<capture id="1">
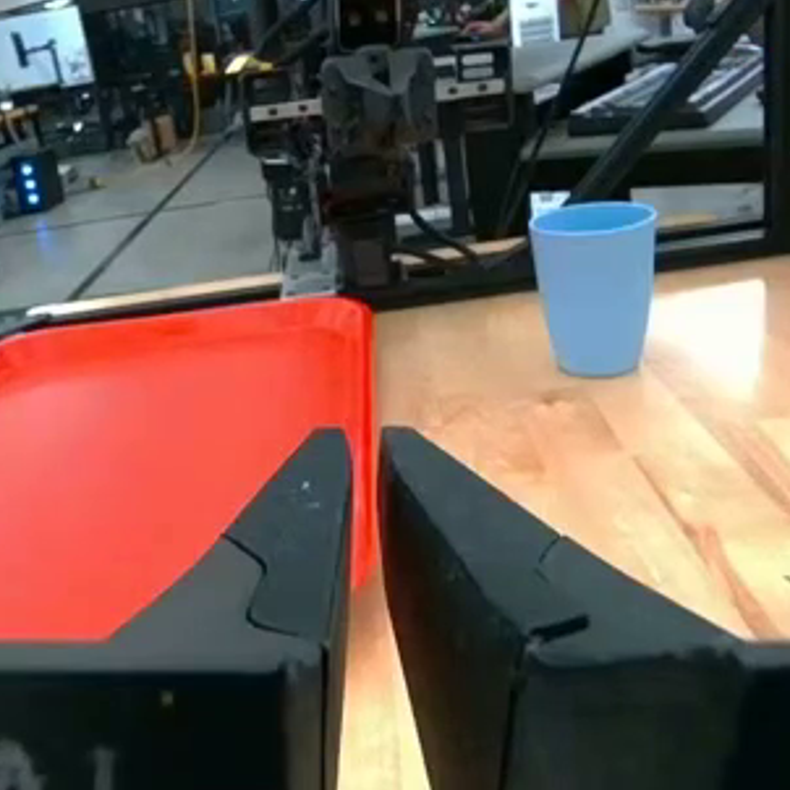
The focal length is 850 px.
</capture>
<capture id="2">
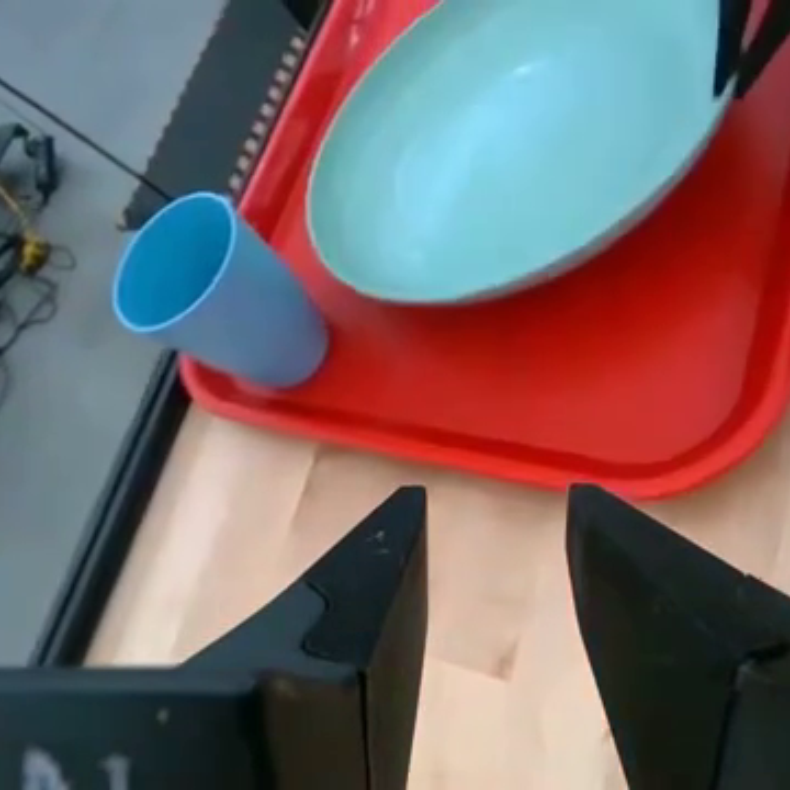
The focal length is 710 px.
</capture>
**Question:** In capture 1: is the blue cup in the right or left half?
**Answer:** Right

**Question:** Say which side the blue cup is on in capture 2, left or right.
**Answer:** Left

